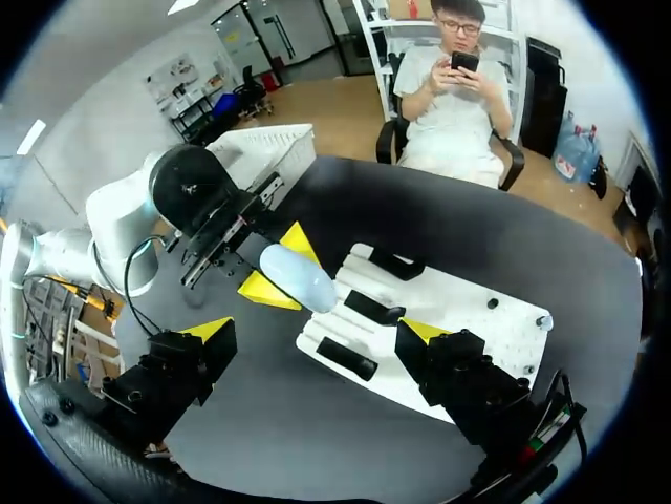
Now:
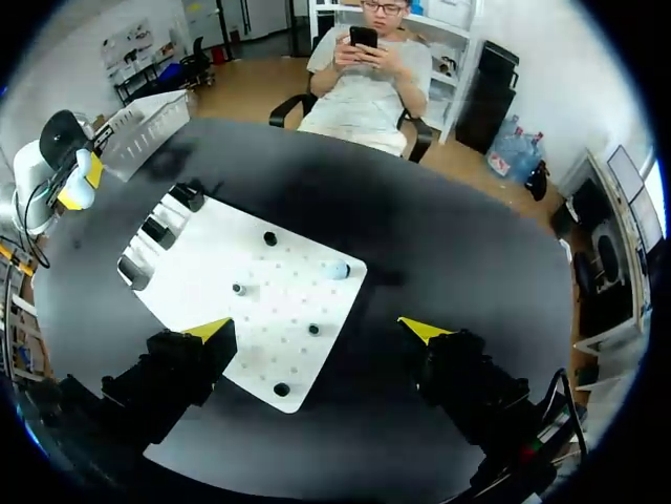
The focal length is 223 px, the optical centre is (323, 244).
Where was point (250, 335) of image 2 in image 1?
hidden
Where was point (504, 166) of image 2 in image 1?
[570, 169]
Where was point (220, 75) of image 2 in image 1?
[276, 101]
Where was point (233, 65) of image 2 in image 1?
[286, 90]
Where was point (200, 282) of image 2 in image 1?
hidden
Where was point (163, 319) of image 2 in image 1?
[392, 396]
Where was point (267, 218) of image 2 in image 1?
[478, 282]
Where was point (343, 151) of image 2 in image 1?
[507, 206]
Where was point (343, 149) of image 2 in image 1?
[506, 203]
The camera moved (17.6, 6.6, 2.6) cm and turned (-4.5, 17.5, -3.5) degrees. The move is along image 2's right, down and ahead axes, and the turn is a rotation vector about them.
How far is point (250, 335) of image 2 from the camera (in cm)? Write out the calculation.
Match in image 1: hidden, so can't triangulate
Estimated depth ≈ 18.2 cm
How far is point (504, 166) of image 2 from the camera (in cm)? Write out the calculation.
Match in image 1: (570, 169)
Lens distortion: too large to triangulate
Estimated depth ≈ 120.7 cm
